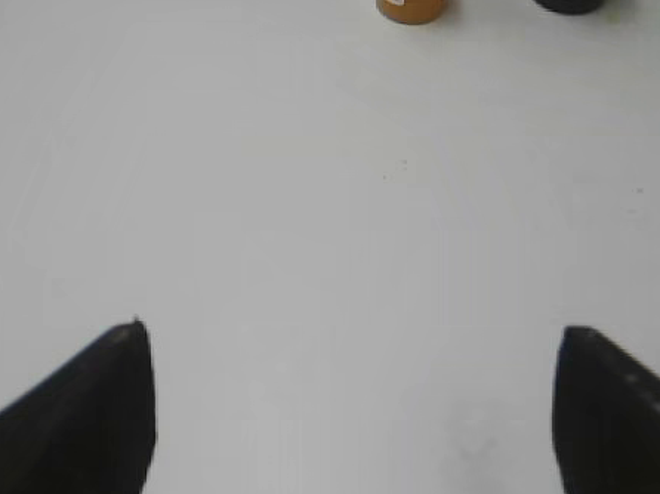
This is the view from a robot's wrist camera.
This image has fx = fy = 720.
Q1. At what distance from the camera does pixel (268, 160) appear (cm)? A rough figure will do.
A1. 40 centimetres.

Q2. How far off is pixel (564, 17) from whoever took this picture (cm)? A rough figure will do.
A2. 48 centimetres.

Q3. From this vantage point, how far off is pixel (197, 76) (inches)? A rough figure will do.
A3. 17 inches.

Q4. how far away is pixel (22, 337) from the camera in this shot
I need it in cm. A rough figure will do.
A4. 34 centimetres.

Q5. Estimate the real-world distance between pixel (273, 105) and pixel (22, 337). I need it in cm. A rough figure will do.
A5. 19 centimetres.

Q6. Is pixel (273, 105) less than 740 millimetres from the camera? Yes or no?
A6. Yes.

